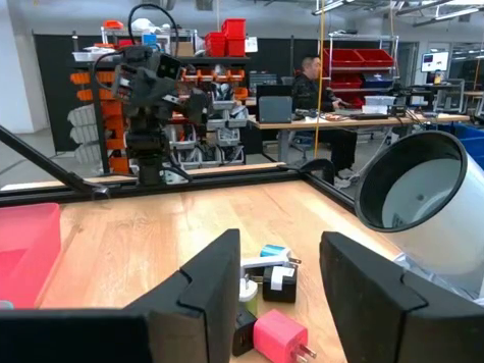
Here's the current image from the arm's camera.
sideways + vertical offset from gripper axis to the pink-red plug at [280, 338]
Give it in cm. 1.8 right and 16.5 down
Measured only along the gripper's pointing direction, how far away from the fingertips is the pink-red plug at [280, 338]? Give it in cm. Number only. 12.2
